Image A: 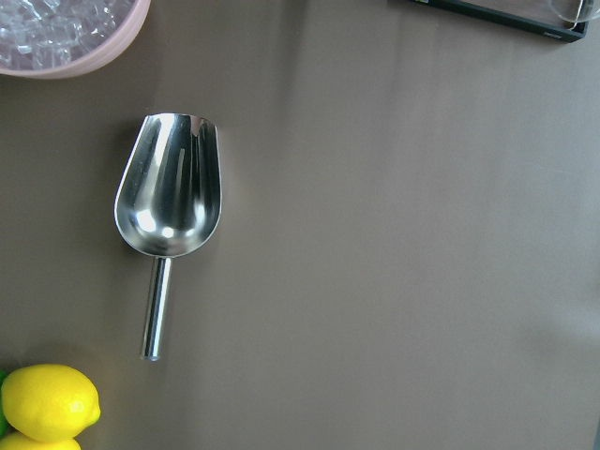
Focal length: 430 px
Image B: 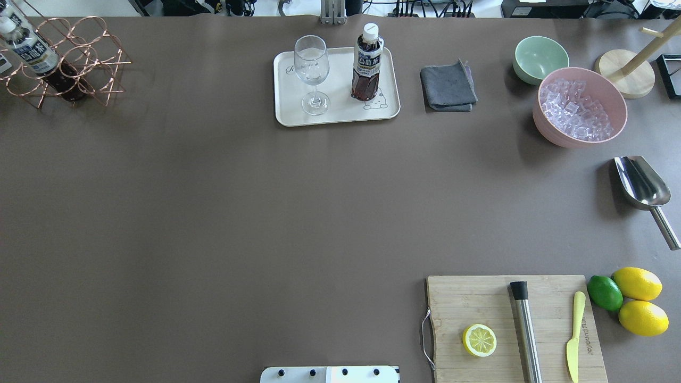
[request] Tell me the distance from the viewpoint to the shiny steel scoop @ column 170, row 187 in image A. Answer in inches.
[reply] 16.7in
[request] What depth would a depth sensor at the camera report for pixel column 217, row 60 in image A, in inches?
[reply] 17.5in
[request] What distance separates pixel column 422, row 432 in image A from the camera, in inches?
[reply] 18.6in
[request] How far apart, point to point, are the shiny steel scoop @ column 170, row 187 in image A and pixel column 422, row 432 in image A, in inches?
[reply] 14.7in
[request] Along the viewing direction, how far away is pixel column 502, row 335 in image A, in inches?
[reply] 18.7in
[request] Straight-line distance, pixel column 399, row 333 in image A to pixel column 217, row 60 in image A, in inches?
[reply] 13.6in
